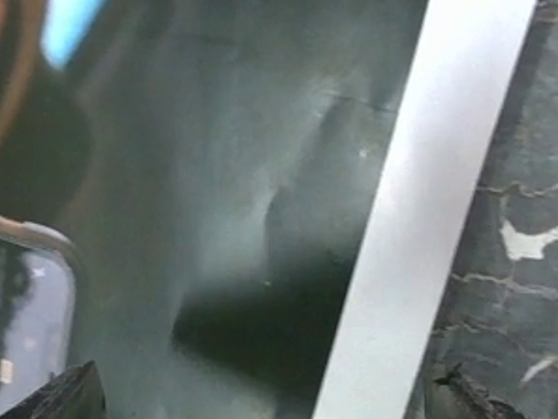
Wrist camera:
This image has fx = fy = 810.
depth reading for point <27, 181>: 178 millimeters
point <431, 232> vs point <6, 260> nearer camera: point <431, 232>
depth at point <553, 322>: 142 millimeters
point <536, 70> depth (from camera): 138 millimeters
